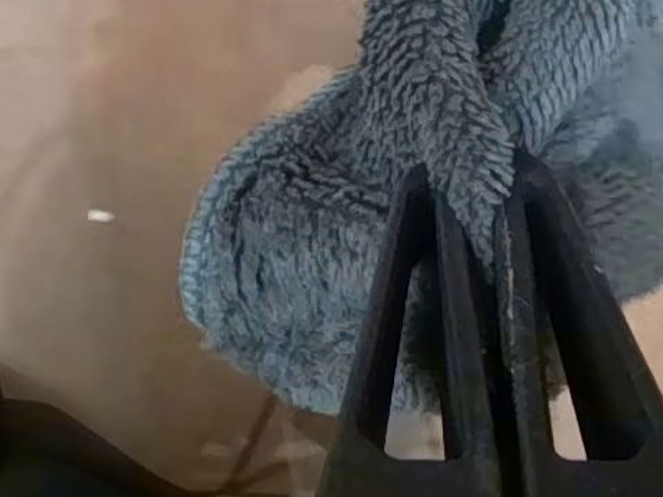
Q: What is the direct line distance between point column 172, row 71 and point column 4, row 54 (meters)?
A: Roughly 0.088 metres.
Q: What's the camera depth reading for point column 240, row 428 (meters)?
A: Roughly 0.570 metres.
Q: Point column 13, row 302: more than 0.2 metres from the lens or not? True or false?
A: True.
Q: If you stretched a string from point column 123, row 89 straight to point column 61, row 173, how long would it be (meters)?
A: Roughly 0.063 metres.
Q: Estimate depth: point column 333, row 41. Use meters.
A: Roughly 0.457 metres.
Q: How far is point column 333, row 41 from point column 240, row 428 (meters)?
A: Roughly 0.252 metres.
